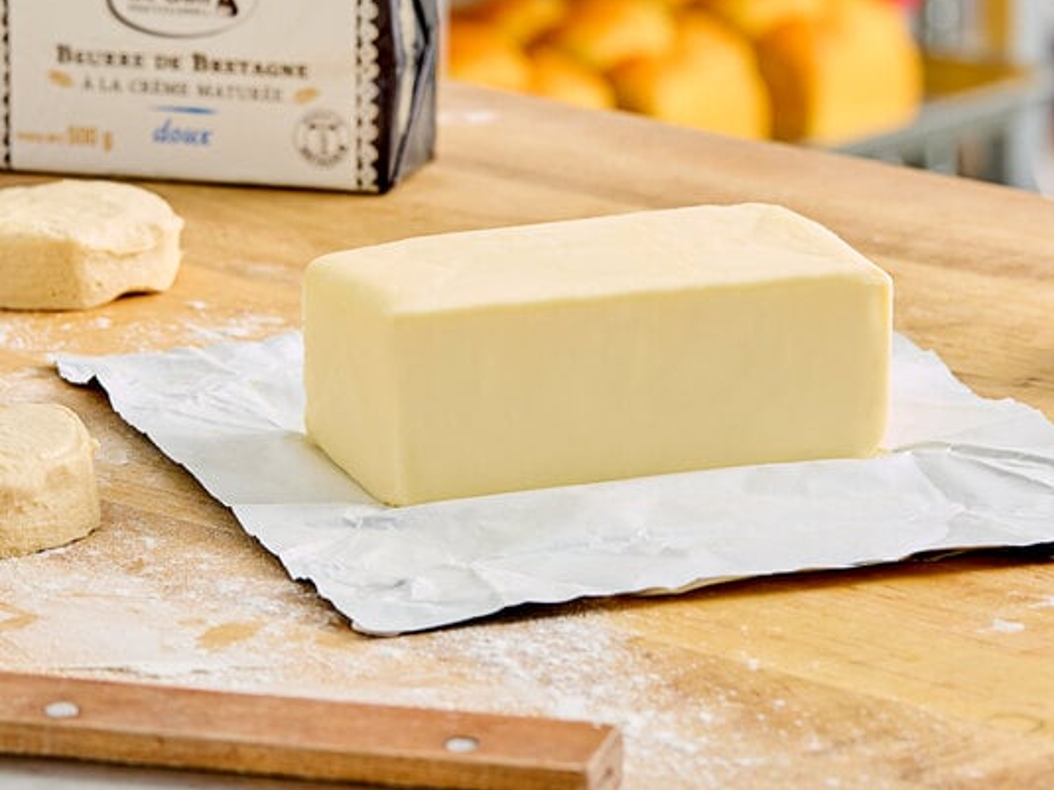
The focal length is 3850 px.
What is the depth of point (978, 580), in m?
1.501
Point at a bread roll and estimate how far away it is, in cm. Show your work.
Position in the image: (842, 67)
Edge pixels: (773, 125), (901, 18)
Size in the image = √((901 − 773)² + (125 − 18)²) = 167 px
Physical size ≈ 11.8 cm
Distance from the camera = focal length × physical size / size in the image = 3850 × 11.8 / 167 = 272.0 cm
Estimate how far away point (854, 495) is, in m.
1.538
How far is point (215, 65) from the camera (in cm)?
179.7
